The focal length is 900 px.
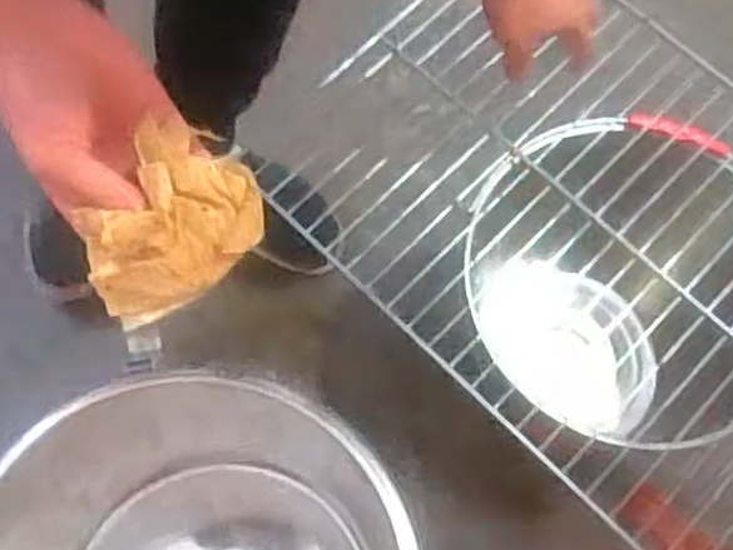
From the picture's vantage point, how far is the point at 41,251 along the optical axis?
3.276 feet

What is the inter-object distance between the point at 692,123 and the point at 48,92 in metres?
0.620

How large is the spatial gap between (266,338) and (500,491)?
0.313 meters

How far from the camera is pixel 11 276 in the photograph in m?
1.053

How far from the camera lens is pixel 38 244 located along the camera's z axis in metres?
1.001

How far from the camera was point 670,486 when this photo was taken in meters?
0.788

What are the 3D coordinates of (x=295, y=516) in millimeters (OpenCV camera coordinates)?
(-90, 306, 1124)

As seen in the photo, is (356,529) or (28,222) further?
(28,222)

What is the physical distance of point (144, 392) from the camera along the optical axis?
0.638 meters

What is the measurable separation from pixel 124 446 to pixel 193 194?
345mm

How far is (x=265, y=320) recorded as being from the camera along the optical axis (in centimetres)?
103.2

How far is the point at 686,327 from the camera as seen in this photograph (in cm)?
79.6

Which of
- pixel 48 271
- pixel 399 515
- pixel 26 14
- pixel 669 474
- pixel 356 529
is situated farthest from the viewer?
pixel 48 271

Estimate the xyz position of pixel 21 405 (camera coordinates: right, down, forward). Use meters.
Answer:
(-0.387, 0.146, 0.997)

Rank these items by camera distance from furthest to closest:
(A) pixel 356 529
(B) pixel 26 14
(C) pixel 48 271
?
(C) pixel 48 271
(A) pixel 356 529
(B) pixel 26 14

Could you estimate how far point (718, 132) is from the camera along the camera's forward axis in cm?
85.3

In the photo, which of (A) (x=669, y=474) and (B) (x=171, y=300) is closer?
(B) (x=171, y=300)

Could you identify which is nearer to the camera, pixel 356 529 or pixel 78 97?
pixel 78 97

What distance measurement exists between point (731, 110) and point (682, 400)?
283mm

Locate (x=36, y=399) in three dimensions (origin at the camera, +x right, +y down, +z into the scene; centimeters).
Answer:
(-37.1, 14.0, 100.1)

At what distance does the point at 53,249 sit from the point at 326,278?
311 millimetres

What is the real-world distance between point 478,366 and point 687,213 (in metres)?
0.247

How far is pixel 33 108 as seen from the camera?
0.458m
